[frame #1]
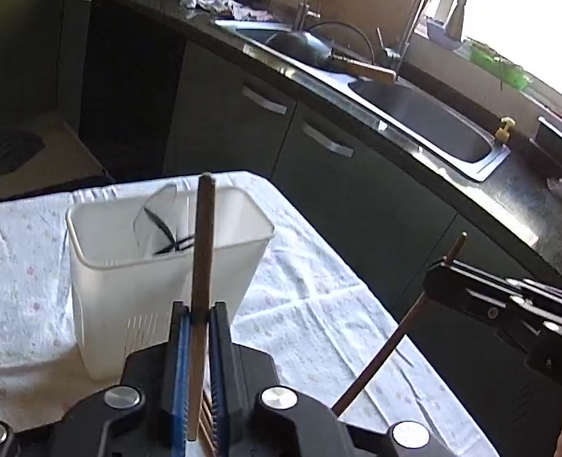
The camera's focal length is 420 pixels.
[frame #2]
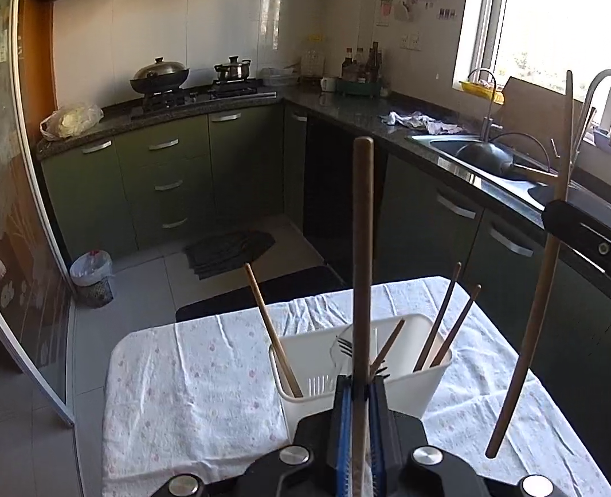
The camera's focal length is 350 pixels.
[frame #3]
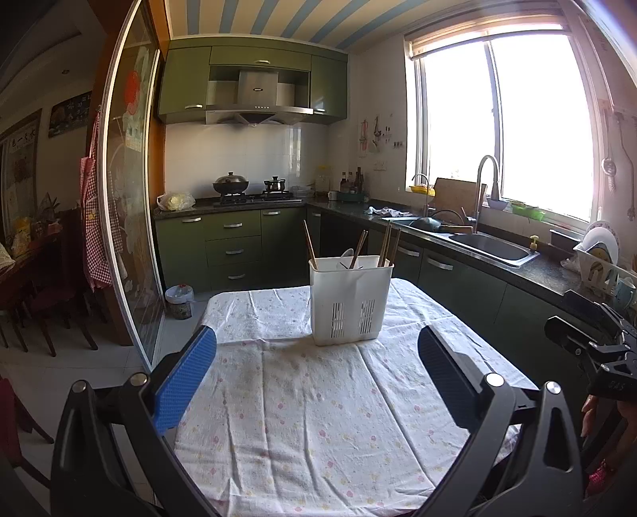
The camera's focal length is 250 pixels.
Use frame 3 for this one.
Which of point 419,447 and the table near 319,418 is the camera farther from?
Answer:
The table near 319,418
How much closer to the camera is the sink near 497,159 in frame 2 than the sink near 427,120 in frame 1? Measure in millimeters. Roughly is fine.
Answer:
176 mm
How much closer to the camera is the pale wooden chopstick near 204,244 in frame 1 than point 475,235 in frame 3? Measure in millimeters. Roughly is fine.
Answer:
936 mm
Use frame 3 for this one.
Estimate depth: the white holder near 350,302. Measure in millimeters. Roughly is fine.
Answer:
Roughly 421 mm
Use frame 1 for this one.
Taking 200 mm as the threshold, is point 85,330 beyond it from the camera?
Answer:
Yes
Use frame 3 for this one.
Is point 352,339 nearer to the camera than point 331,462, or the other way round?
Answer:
Point 331,462
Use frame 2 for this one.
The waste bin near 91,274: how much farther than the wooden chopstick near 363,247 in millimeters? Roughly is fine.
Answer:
Roughly 1395 mm
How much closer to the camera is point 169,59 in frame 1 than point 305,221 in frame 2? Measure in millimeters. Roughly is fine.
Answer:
740 mm
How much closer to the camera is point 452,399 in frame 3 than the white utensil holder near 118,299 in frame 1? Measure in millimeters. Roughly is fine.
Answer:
192 mm
